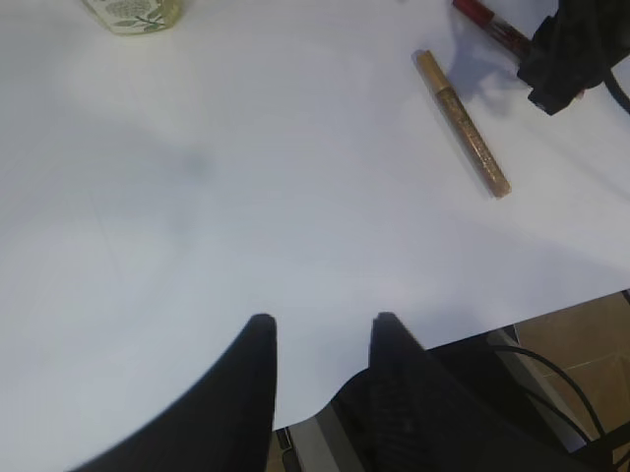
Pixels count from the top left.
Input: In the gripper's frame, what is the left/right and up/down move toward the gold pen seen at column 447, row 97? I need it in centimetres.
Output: Aligning the claw with the gold pen seen at column 447, row 97 in the gripper's own frame takes 9.8 centimetres right and 2.7 centimetres up.
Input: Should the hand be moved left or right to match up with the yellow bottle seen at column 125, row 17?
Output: Relative to the gripper, the yellow bottle seen at column 125, row 17 is on the left.
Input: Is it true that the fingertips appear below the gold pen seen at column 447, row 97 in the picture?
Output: Yes.
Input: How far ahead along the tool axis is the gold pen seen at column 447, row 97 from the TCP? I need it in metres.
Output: Counting only the direction the gripper points, the gold pen seen at column 447, row 97 is ahead of the jaw tips by 0.285 metres.
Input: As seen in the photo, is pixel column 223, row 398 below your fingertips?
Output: Yes.
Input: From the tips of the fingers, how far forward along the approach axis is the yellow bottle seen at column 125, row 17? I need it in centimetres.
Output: Counting only the direction the gripper points, the yellow bottle seen at column 125, row 17 is ahead of the jaw tips by 25.3 centimetres.
